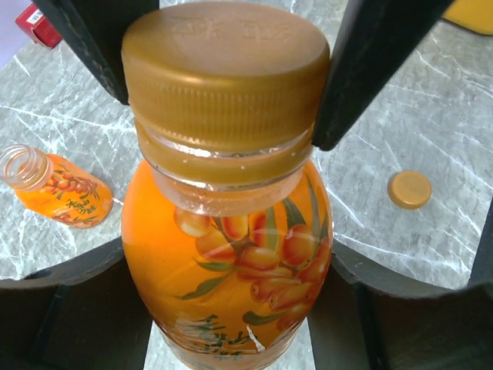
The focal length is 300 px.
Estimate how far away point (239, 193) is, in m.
0.061
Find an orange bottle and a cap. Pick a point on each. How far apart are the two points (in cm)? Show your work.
Orange bottle: at (226, 221), depth ≈ 6.4 cm
Cap: at (225, 77), depth ≈ 4.5 cm
Offset across the image ≈ 2.4 cm
Depth offset = 6.4 − 4.5 = 1.9 cm
Distance = √(offset across the image² + depth offset²) = √(2.4² + 1.9²) = 3.1 cm
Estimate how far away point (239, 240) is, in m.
0.066
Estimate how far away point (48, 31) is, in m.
0.473
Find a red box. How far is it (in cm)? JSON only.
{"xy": [31, 21], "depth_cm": 46.0}
